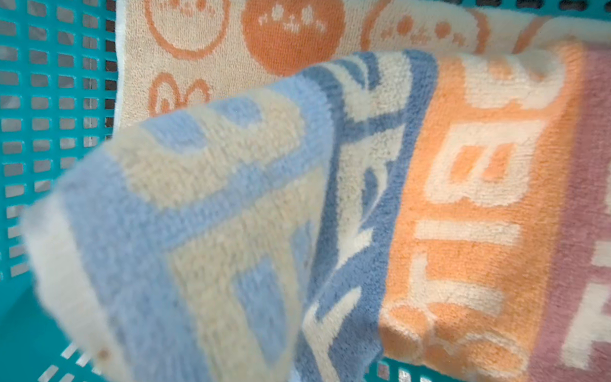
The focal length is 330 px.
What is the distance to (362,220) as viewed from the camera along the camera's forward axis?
12.2 cm

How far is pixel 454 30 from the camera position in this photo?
0.485 feet

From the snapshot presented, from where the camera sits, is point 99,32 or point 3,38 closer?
point 3,38

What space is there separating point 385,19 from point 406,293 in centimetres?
11.2

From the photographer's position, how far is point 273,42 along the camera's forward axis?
0.158 metres

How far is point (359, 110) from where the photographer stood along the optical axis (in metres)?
0.109

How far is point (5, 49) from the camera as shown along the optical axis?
13.0 centimetres

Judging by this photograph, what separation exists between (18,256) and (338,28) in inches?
7.82

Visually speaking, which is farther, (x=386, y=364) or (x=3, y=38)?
(x=386, y=364)

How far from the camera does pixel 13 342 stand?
15.1 cm

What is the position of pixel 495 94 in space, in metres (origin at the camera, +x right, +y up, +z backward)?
(0.065, 0.032, -0.128)

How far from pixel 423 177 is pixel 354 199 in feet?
0.126

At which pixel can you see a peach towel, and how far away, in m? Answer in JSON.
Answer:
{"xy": [286, 21], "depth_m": 0.155}

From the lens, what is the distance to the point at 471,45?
0.487ft

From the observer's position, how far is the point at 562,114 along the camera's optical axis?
133 millimetres

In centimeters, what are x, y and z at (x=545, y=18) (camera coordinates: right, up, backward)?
(9.2, 6.4, -14.5)

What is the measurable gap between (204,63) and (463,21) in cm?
12.0

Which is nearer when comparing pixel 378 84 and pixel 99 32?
pixel 378 84
